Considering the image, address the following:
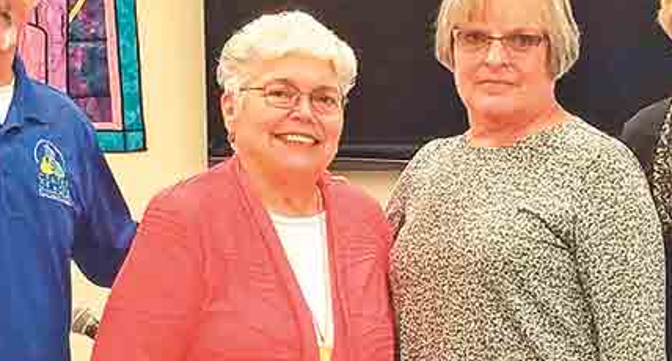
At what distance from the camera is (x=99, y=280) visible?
2.38 meters

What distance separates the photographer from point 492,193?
6.86ft

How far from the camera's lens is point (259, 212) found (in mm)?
2050

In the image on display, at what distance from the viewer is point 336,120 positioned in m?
2.10

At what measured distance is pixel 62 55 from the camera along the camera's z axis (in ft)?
12.5

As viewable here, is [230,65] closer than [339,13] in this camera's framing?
Yes

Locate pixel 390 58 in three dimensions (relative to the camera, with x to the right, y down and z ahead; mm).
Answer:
(132, -295, 3756)

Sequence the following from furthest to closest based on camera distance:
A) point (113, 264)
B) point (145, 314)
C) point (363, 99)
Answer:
point (363, 99)
point (113, 264)
point (145, 314)

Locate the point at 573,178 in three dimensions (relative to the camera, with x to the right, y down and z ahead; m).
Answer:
(0.32, 0.00, 2.07)

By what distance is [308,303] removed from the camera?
2022 mm

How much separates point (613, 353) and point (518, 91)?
383mm

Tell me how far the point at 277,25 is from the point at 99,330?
0.47 meters

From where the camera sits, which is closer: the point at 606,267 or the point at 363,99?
the point at 606,267

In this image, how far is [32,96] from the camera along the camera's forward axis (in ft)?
7.24

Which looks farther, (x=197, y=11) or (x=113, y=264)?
(x=197, y=11)

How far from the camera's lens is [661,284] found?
2039 mm

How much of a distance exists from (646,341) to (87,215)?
2.72 ft

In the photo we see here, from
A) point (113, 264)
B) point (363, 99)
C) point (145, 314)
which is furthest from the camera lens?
point (363, 99)

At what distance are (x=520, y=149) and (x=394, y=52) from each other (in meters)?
1.66

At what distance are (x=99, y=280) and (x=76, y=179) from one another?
0.22 meters

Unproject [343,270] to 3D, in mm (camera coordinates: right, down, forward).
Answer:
(10, 121, 2064)

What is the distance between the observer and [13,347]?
2.05 meters

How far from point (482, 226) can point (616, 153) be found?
0.71 ft
